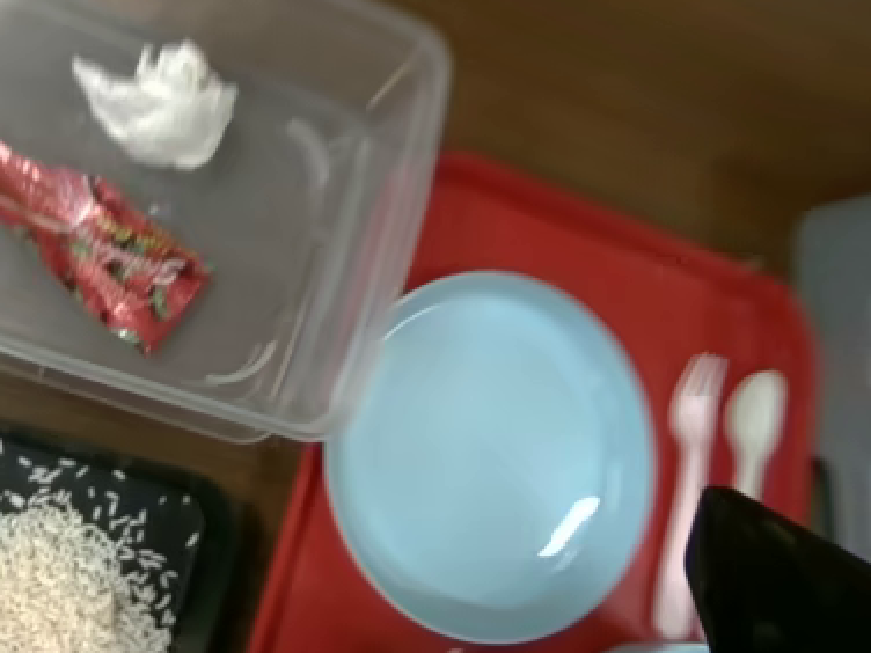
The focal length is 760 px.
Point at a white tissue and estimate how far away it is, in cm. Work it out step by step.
Position in the image: (160, 109)
Endpoints: (96, 119), (231, 98)
Size in the image = √((231 - 96)² + (119 - 98)²) = 137 px
Real size ≈ 6.3 cm
Distance from the camera = focal length × real size / size in the image = 760 × 6.3 / 137 = 34.9 cm
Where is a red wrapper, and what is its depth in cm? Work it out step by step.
Position in the image: (114, 258)
Endpoints: (40, 250), (99, 179)
Size in the image = √((99 - 40)² + (250 - 179)²) = 92 px
Real size ≈ 4.3 cm
Distance from the camera = focal length × real size / size in the image = 760 × 4.3 / 92 = 35.5 cm
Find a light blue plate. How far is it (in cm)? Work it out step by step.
Position in the image: (492, 455)
Endpoints: (417, 622), (579, 304)
Size in the image = √((579 - 417)² + (622 - 304)²) = 357 px
Real size ≈ 18.5 cm
Distance from the camera = focal length × real size / size in the image = 760 × 18.5 / 357 = 39.4 cm
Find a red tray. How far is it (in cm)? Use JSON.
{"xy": [682, 304], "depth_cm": 45.4}
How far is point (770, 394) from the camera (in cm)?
44.4
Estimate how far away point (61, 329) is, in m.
0.35
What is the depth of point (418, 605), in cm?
36.0
